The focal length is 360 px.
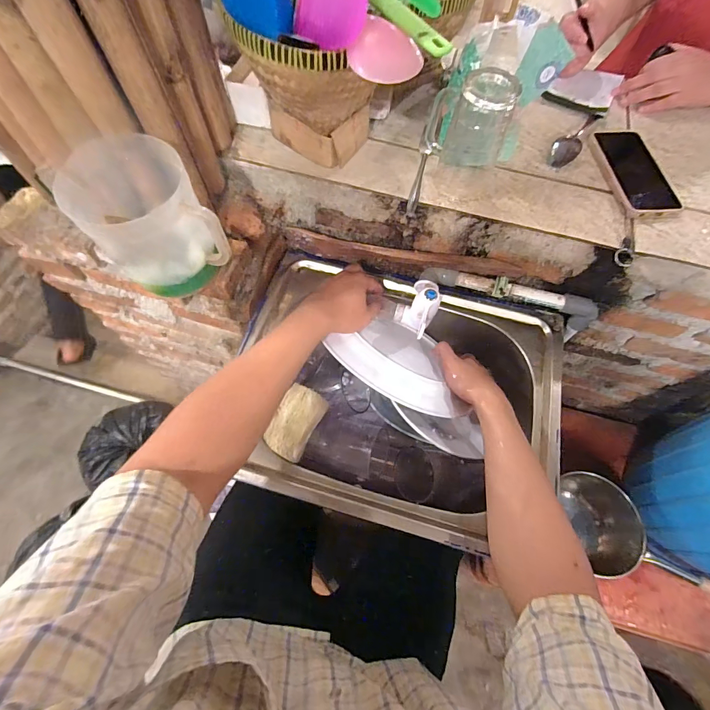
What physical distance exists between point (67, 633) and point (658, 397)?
3.169 ft

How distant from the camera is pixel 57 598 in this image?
0.22m

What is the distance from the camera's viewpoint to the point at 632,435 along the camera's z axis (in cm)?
83.4

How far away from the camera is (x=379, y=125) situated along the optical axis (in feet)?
1.83

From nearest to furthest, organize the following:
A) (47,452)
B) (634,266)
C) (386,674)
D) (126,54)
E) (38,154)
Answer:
(126,54) < (386,674) < (38,154) < (634,266) < (47,452)

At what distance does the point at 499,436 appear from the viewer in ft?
1.57

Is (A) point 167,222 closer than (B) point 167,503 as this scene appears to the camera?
No

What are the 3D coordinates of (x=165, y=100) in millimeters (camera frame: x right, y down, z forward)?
(-207, -278, 395)

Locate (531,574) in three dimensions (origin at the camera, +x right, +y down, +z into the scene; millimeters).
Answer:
(198, 246, 406)

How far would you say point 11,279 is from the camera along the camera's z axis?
1467 millimetres

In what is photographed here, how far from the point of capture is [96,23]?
326 mm

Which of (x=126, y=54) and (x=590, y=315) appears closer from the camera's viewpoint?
(x=126, y=54)

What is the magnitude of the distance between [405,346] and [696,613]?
0.78 meters

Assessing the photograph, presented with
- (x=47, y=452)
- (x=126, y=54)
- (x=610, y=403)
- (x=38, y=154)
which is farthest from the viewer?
(x=47, y=452)

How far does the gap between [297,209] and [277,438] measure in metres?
0.36

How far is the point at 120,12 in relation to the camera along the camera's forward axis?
32.3 cm

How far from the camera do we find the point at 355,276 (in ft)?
1.76

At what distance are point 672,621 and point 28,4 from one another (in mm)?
1252

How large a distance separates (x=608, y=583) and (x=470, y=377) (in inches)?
22.22

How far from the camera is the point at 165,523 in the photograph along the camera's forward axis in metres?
0.29

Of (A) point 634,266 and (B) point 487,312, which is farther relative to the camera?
(B) point 487,312

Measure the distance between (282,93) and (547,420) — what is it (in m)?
0.55

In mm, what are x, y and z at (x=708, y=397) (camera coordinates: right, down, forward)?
(687, 83, 705)
